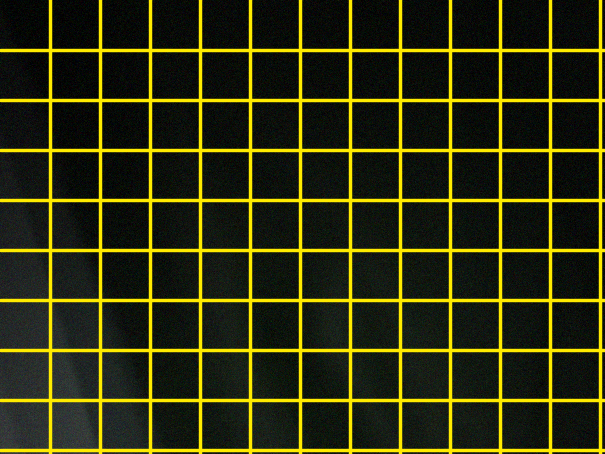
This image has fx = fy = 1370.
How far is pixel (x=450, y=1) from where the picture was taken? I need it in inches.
10
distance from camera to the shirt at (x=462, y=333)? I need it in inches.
9
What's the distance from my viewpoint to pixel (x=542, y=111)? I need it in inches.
10
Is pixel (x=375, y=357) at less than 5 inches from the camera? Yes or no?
no
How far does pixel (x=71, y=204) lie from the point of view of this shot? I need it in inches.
7
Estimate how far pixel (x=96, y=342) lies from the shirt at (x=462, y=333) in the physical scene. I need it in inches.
3
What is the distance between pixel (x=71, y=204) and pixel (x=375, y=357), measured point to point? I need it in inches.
2
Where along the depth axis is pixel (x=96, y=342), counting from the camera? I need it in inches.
7
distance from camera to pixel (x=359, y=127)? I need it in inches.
9
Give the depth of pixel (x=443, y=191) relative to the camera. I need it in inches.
9
